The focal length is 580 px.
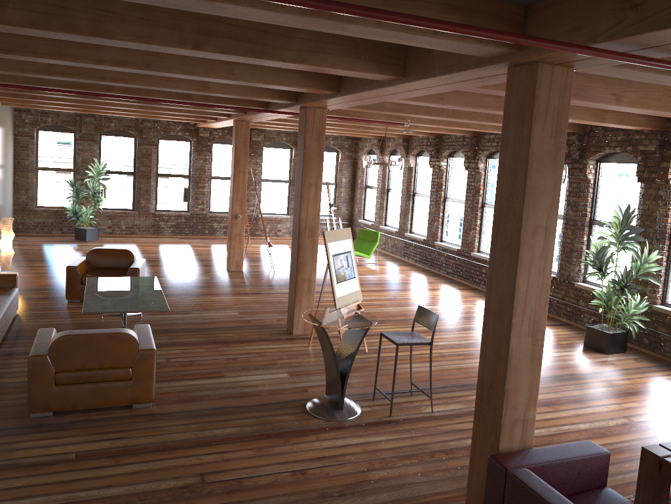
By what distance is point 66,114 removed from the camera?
584 inches

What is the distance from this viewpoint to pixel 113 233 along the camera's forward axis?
51.3 ft

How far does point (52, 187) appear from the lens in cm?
1510

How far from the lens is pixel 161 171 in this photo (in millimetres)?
16073

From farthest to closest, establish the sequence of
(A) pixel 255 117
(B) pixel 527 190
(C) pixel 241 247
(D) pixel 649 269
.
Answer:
(C) pixel 241 247 → (A) pixel 255 117 → (D) pixel 649 269 → (B) pixel 527 190

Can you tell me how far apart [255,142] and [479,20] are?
13.8 meters

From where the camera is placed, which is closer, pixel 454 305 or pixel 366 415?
pixel 366 415

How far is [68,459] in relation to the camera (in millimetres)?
4446

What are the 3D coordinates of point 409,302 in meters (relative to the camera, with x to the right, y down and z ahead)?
(1.31, 1.37, 10.35)

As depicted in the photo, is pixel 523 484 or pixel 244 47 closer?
pixel 523 484

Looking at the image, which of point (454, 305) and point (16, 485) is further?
point (454, 305)

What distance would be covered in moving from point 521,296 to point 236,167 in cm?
882

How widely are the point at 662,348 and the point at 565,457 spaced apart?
525 centimetres

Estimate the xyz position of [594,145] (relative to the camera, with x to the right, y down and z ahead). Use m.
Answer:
(4.09, -1.26, 9.18)

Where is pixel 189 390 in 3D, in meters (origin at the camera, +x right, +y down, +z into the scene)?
(-1.48, 1.67, 5.88)

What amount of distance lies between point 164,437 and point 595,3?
4451 millimetres

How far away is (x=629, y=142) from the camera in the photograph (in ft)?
28.1

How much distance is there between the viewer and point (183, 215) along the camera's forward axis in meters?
16.2

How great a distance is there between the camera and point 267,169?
676 inches

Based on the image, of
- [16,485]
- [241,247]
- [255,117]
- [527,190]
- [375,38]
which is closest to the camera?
[375,38]

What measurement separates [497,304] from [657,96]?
3.53 meters

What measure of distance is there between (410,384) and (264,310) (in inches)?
132

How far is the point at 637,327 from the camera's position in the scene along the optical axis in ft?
26.8
